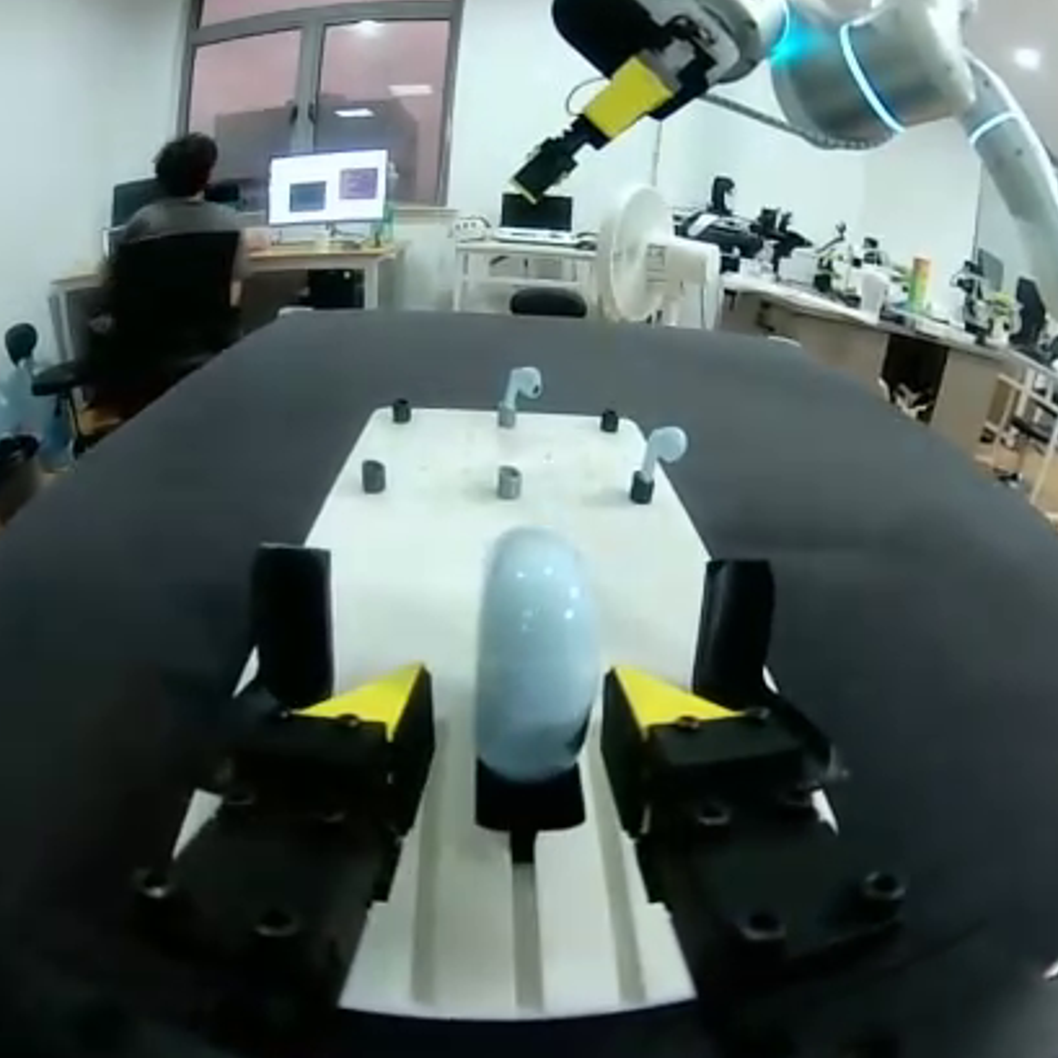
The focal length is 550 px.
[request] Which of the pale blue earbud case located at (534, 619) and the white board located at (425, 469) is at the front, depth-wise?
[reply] the pale blue earbud case
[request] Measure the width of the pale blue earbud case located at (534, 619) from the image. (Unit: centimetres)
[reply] approximately 2.3 centimetres
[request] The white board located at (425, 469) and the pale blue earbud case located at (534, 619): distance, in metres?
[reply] approximately 0.174 metres
